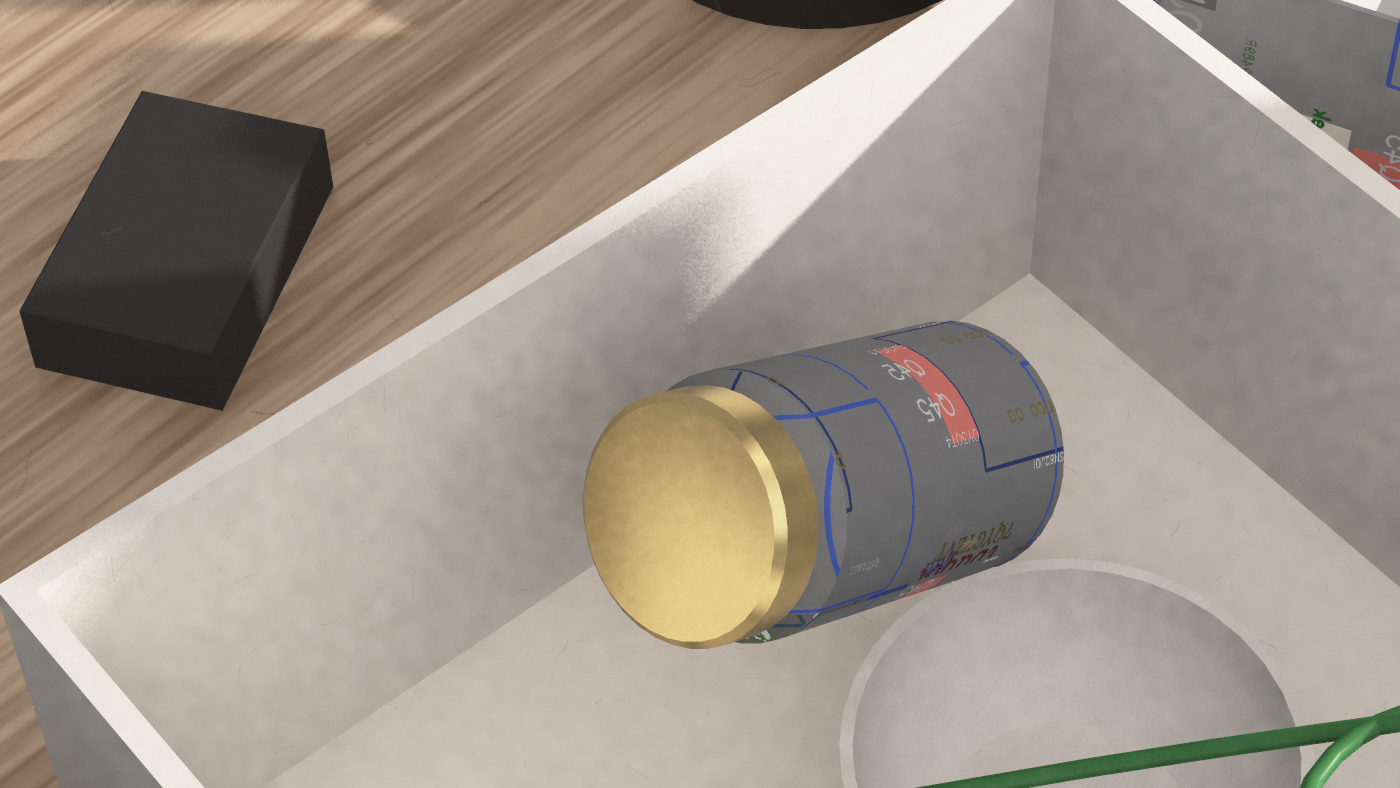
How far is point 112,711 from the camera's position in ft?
2.144

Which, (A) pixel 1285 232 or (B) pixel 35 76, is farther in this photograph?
(B) pixel 35 76

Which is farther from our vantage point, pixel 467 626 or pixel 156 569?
pixel 467 626

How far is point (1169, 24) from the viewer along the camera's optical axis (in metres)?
0.767

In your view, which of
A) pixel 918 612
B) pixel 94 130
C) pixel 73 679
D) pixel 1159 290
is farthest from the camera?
pixel 94 130

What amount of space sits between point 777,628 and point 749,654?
9.0 cm

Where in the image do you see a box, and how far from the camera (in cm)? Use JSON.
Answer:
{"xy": [178, 250], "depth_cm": 85.6}

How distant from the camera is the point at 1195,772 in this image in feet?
2.520

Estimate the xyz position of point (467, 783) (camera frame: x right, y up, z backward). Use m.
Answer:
(-0.055, -0.093, -0.778)

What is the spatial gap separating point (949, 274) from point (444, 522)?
0.162 m

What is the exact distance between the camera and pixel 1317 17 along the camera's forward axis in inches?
31.78

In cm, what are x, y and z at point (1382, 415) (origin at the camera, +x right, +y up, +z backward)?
(16.2, -0.5, -77.5)

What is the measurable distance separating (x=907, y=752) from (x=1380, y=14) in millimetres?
214

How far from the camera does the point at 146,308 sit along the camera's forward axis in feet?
2.768

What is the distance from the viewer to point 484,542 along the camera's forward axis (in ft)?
2.547

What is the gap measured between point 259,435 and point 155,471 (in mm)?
153

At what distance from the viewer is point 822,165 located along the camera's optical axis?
0.771 metres

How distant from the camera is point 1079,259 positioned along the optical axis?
2.787 ft
